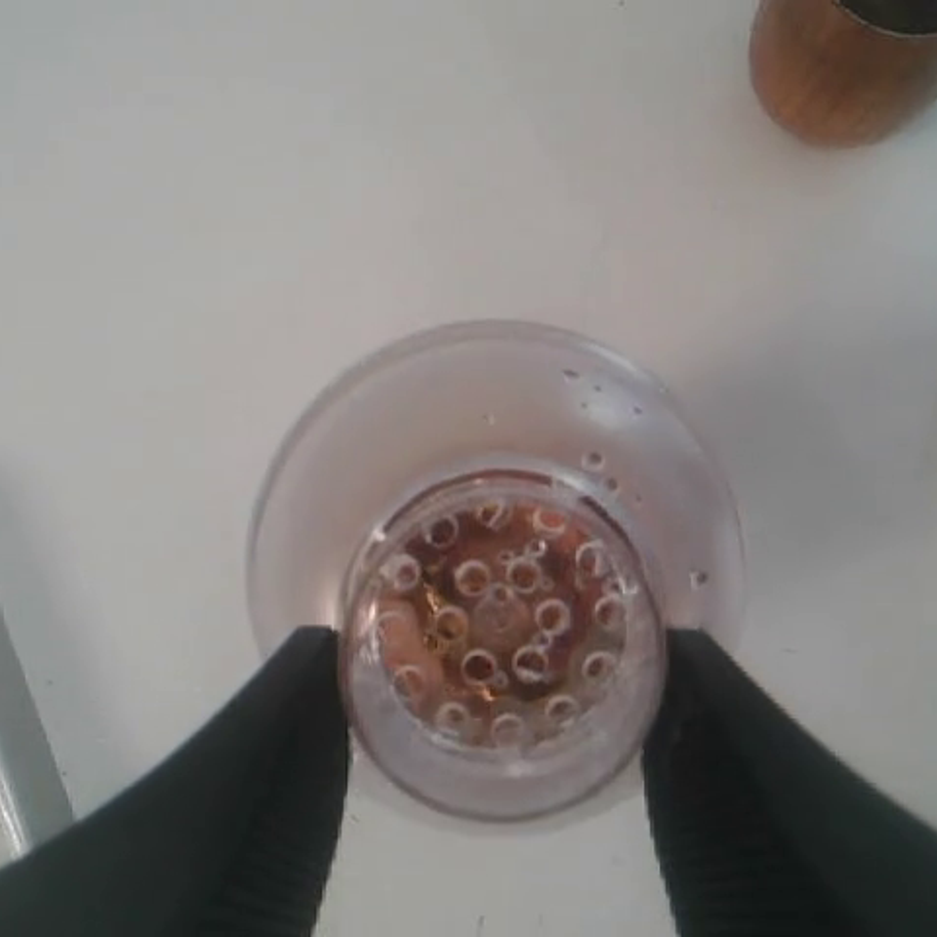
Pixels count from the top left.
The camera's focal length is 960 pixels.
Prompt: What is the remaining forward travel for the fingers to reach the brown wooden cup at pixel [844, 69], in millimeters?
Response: 259 millimeters.

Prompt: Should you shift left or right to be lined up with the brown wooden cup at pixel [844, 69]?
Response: Right.

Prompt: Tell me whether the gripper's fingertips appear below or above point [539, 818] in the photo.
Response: Above.

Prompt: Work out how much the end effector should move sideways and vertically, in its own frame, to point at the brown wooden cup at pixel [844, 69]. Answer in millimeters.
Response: Right by 124 millimeters, then up by 70 millimeters.

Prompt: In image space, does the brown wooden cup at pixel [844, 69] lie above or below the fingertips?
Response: Above.

